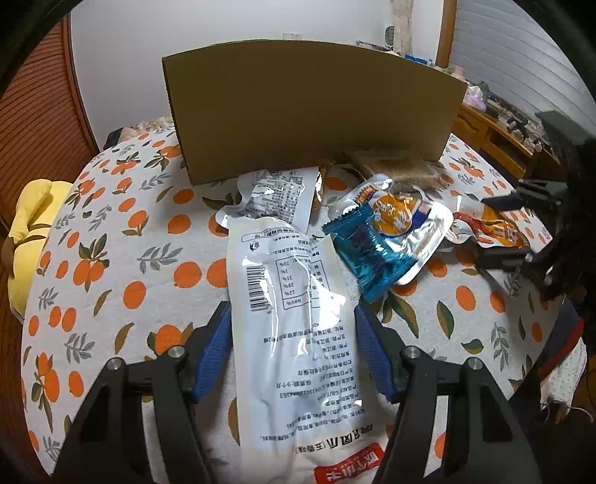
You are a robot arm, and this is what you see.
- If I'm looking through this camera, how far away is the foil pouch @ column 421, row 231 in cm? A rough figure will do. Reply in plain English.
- It's roughly 14 cm from the lens.
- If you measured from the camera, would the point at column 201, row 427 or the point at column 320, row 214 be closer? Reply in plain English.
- That would be the point at column 201, row 427.
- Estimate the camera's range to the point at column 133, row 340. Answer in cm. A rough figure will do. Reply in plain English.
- Estimated at 10 cm.
